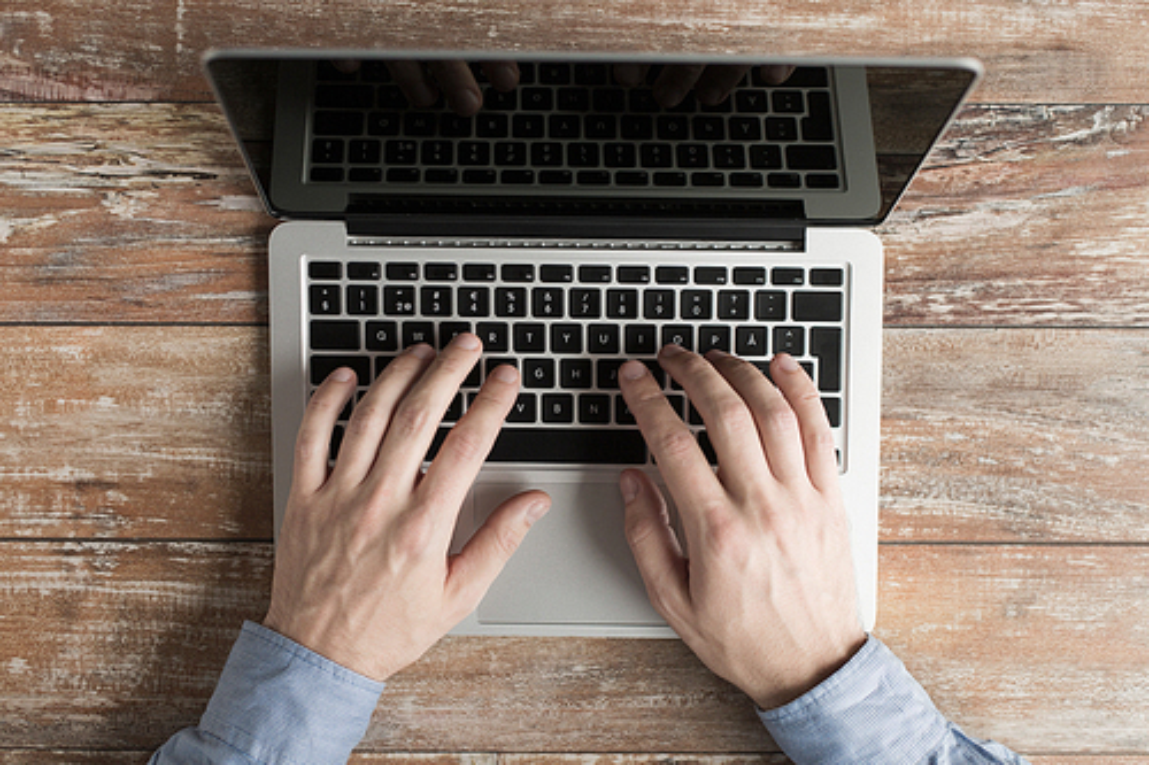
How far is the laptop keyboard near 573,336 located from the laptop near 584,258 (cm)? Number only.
4.0

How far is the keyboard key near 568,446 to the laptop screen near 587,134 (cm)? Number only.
15.4

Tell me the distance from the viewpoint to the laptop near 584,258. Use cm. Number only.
46.3

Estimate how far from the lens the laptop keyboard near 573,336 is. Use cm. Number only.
46.1

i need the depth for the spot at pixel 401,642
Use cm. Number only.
43.8

